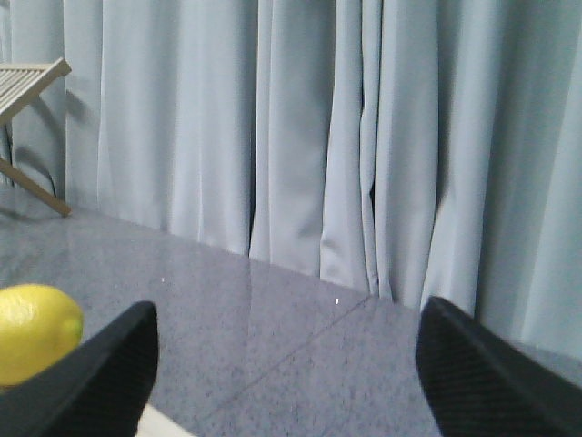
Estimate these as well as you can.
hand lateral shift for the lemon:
6.4 in to the left
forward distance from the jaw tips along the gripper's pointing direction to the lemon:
6.0 in
